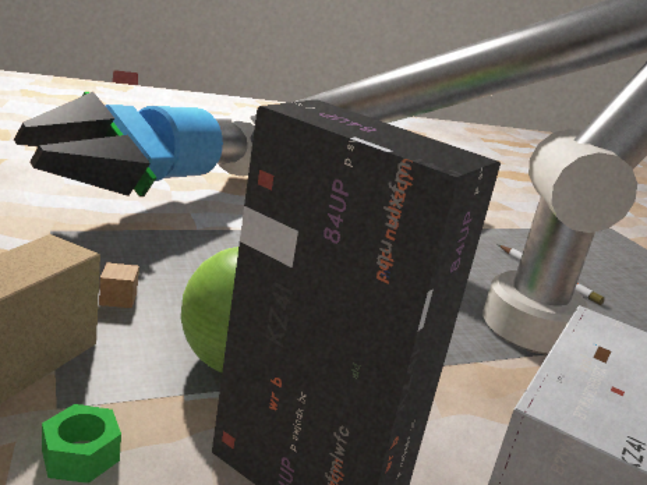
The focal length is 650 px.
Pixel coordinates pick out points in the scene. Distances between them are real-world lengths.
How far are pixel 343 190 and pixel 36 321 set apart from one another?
0.197 meters

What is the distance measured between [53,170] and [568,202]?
36.2 cm

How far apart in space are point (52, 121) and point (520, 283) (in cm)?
36.6

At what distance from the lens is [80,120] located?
0.499 m

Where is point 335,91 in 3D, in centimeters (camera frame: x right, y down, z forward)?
(1.1, -13.7, 58.5)

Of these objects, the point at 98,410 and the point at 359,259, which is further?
the point at 98,410

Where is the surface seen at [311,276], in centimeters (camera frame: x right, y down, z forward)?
(-0.5, 1.4, 26.9)

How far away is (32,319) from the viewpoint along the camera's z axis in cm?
34.6

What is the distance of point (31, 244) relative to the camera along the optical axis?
0.375 meters

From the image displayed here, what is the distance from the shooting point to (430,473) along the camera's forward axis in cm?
35.1

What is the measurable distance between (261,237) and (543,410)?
145mm

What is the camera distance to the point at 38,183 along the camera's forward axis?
61.0 centimetres

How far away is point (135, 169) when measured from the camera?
0.507 meters

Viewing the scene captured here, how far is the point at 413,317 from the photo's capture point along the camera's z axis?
0.799 ft

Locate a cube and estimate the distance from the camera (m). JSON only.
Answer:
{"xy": [119, 285], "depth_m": 0.438}

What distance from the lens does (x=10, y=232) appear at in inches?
20.32

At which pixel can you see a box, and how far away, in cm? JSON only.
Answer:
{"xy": [343, 310], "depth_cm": 26.3}
